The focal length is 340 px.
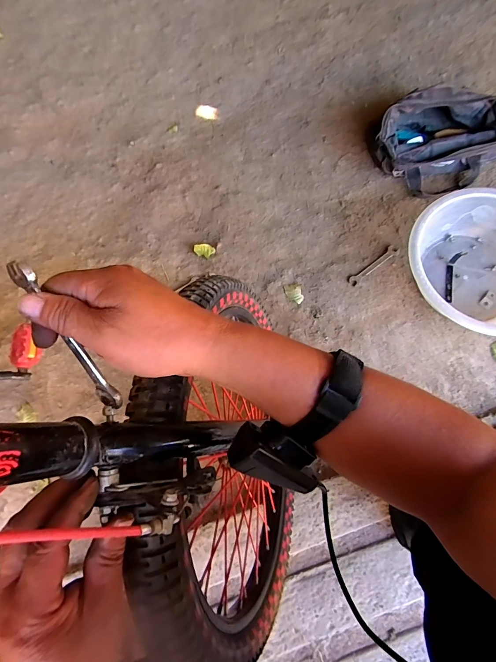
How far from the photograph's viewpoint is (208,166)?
0.920 meters

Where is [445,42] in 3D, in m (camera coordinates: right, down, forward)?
(0.587, -0.858, 1.002)

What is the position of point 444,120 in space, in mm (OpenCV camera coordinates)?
(544, -584, 932)

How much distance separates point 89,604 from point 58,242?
2.829ft

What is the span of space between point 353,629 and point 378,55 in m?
1.454

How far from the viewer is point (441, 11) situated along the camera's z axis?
1024mm

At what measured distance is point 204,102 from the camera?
97.2cm

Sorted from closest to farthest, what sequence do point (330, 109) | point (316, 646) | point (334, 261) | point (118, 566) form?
point (118, 566) < point (316, 646) < point (334, 261) < point (330, 109)

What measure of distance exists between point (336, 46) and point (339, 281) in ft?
2.498

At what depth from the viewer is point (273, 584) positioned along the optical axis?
0.509 metres

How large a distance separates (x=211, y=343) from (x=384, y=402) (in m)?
0.125

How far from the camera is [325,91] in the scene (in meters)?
0.979

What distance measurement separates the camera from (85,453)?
0.705ft

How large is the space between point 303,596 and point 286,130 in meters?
1.117

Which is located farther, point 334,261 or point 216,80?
point 216,80

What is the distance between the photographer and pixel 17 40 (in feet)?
3.327

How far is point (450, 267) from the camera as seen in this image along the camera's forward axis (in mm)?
811

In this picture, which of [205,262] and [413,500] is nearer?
[413,500]

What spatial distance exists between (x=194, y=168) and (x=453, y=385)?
0.839m

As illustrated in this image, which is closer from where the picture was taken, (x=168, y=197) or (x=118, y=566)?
(x=118, y=566)

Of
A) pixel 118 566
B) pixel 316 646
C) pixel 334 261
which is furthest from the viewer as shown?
pixel 334 261

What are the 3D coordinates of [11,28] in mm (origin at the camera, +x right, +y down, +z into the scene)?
(-719, -921, 1024)

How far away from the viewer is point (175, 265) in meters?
0.847
